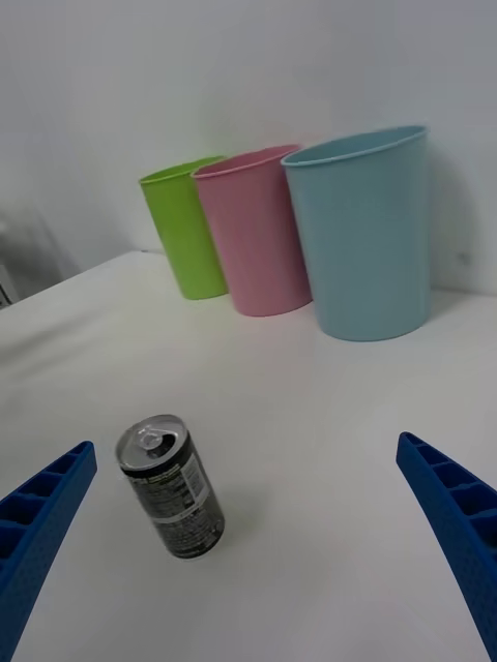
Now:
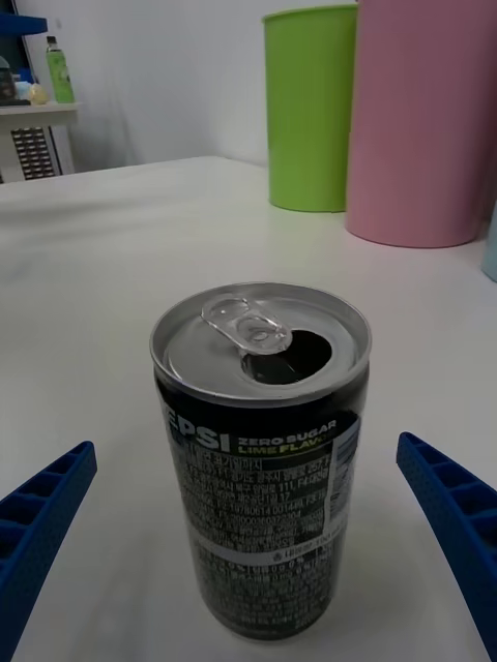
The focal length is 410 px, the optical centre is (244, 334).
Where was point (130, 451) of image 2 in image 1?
[122, 501]
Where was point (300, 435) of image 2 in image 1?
[167, 471]
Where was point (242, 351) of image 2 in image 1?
[146, 449]
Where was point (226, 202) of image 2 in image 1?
[147, 303]
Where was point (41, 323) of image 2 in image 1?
[45, 442]
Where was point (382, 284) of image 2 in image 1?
[254, 352]
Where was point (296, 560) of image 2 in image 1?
[189, 515]
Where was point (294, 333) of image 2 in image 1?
[163, 436]
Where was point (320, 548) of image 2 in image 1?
[198, 508]
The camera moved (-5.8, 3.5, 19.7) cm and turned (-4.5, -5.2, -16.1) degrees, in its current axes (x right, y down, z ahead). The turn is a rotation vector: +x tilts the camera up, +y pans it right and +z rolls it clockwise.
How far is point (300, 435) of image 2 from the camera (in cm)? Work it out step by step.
Match in image 1: (167, 471)
Lens distortion: small
Without the rotation = (167, 471) rotated by (4.5, 5.2, 16.1) degrees = (177, 414)
Disparity in x = 177 − 300 = -123 px
Pixels from centre = 177 − 244 = -67 px
Depth = (focal length × move right − pixels from centre × move ahead) / disparity = (410 × (-5.8) − (-67) × 19.7) / (-123) = (-2378 − (-1319.9)) / (-123) = -1058.1 / (-123) = 8.6 cm
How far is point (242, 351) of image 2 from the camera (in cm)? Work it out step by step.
Match in image 1: (146, 449)
Lens distortion: small
Without the rotation = (146, 449) rotated by (4.5, 5.2, 16.1) degrees = (163, 388)
Disparity in x = 163 − 242 = -79 px
Pixels from centre = 163 − 244 = -81 px
Depth = (focal length × move right − pixels from centre × move ahead) / disparity = (410 × (-5.8) − (-81) × 19.7) / (-79) = (-2378 − (-1595.7)) / (-79) = -782.3 / (-79) = 9.9 cm
